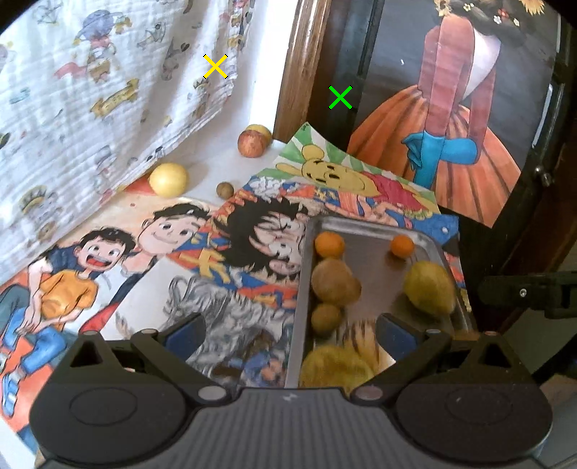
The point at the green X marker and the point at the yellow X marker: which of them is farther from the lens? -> The point at the green X marker.
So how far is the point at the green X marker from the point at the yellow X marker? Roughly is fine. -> 48 cm.
